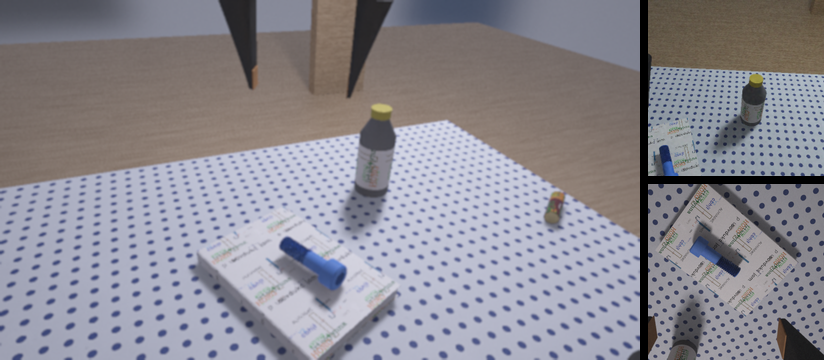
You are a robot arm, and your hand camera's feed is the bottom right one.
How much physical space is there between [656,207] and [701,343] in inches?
11.18

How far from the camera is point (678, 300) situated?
0.386m

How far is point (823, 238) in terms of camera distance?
352mm

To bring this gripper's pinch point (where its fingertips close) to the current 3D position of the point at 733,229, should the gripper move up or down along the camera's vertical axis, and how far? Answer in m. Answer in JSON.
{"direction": "up", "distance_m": 0.105}

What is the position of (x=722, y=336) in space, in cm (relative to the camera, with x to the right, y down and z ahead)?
(-2.8, 13.5, 41.7)

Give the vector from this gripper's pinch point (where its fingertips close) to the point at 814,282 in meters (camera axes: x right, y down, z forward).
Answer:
(0.160, -0.016, 0.252)

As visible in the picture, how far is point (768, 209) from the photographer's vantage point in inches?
13.12

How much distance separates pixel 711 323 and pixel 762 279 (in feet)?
0.466

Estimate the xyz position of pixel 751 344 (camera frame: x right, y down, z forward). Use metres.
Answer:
(0.033, 0.155, 0.426)

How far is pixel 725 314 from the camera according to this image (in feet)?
1.309

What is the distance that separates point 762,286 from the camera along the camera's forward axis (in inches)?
14.18

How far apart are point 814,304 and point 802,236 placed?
139mm

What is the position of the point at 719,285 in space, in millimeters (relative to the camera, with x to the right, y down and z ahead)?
(-29, 25, 358)

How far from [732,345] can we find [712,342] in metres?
0.043

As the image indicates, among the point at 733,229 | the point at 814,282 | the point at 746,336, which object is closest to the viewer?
the point at 733,229

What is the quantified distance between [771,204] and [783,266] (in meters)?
0.106

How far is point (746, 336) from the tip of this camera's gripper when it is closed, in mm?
309

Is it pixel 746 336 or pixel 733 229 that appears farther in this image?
pixel 746 336

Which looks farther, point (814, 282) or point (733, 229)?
point (814, 282)

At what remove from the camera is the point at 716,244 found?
13.09 inches

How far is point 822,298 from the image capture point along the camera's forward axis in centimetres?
39.1

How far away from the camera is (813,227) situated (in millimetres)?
345

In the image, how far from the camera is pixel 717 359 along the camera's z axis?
0.438 m

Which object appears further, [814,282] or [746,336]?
[746,336]

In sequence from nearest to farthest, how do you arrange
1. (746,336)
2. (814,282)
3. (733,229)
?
1. (733,229)
2. (814,282)
3. (746,336)
